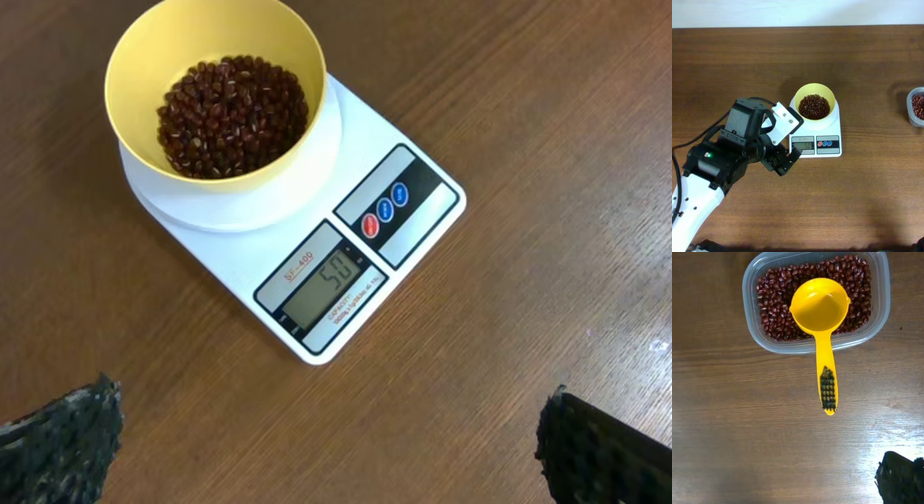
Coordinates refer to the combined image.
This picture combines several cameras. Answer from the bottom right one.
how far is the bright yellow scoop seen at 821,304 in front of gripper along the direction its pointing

Around 21.2 cm.

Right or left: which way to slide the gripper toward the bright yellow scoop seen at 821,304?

Right.

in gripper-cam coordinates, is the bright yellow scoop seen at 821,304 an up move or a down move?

Up.

